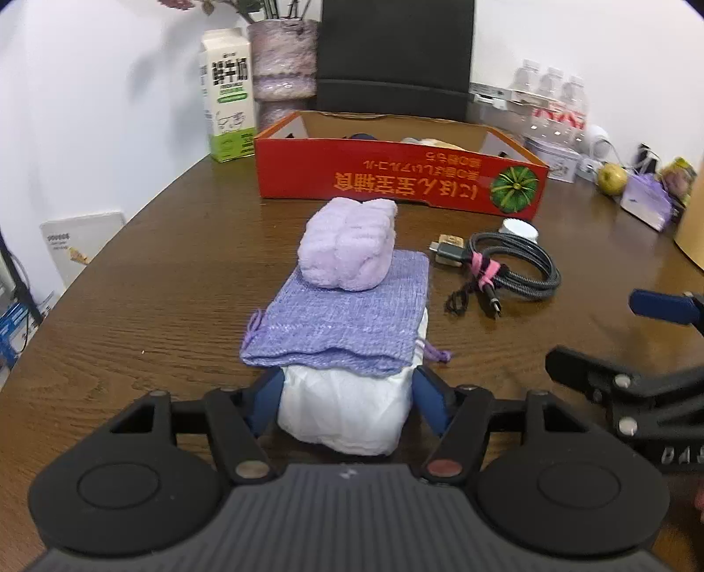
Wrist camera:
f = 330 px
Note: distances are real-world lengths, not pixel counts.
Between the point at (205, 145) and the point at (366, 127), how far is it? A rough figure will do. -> 15 inches
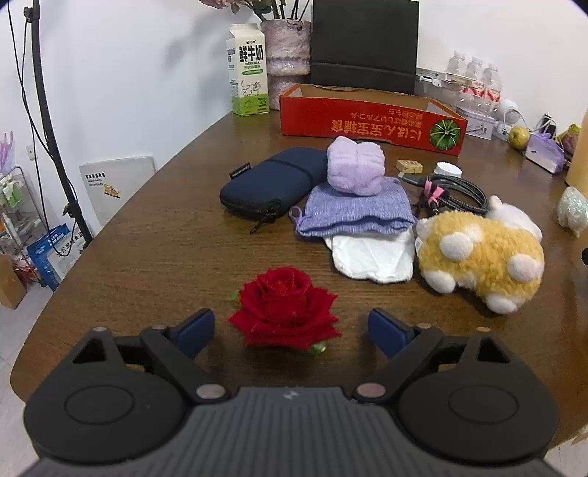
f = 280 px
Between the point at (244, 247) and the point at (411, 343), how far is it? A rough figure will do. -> 6 inches
